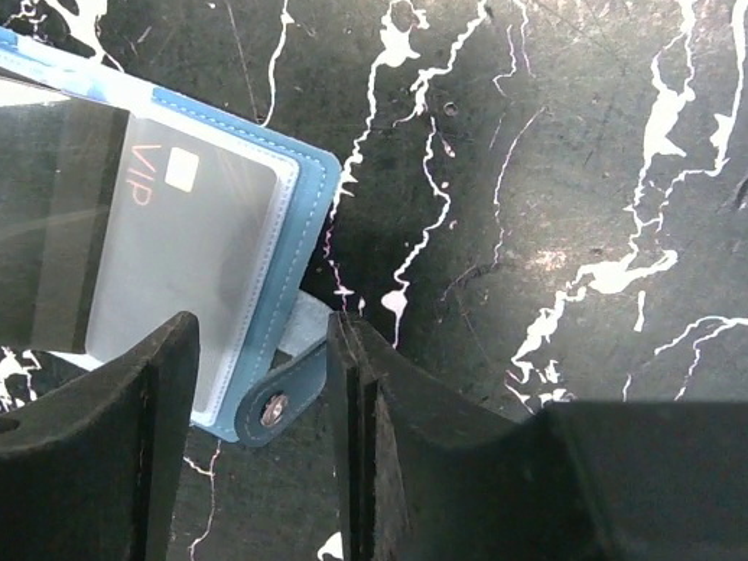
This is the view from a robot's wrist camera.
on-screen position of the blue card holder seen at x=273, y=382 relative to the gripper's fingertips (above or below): below
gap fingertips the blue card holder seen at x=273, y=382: 2.8 cm
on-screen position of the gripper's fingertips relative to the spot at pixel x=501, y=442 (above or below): above
